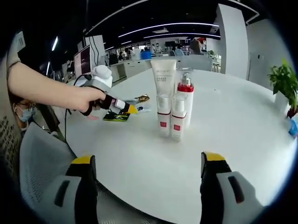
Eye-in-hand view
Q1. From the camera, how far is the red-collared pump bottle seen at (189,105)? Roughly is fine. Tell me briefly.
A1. Approximately 0.22 m.

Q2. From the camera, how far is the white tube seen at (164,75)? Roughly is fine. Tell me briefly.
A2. Approximately 0.22 m.

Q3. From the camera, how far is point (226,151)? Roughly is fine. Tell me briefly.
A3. Approximately 0.17 m.

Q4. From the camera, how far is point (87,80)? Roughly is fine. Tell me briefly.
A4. Approximately 0.24 m.

